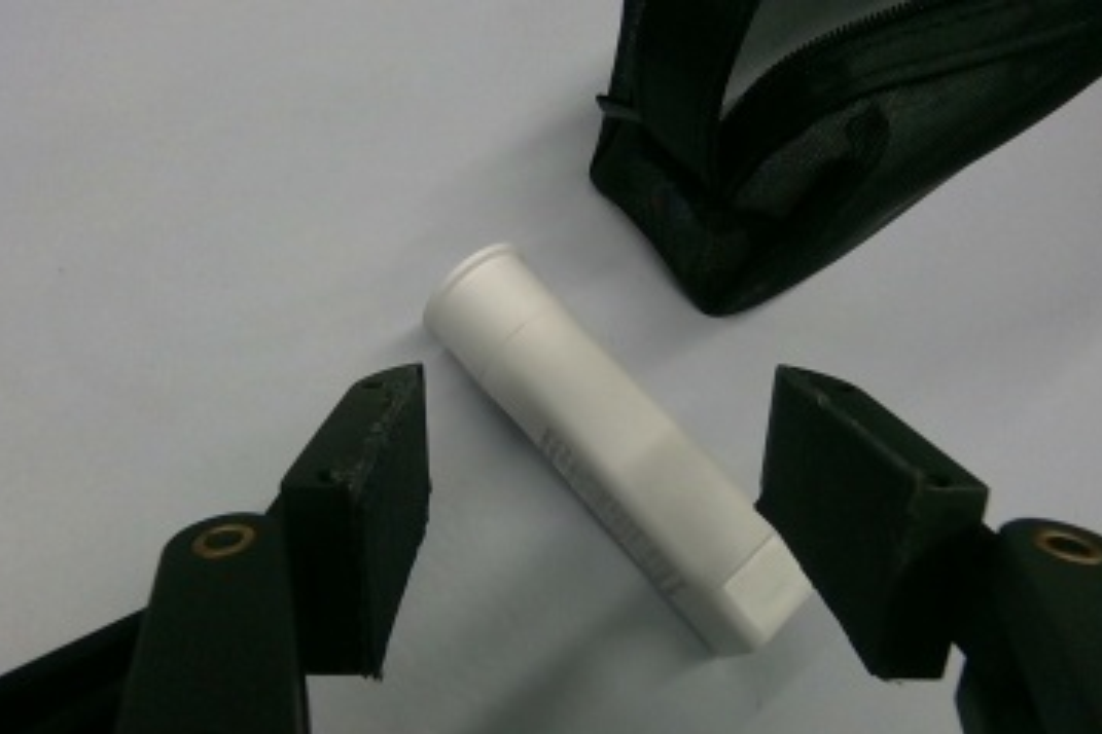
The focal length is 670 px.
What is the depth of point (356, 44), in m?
0.202
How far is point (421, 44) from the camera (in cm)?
20.4
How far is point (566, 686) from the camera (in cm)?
12.4
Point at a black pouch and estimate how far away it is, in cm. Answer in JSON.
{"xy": [754, 189], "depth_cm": 13.4}
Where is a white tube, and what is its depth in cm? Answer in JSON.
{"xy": [674, 510], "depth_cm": 12.2}
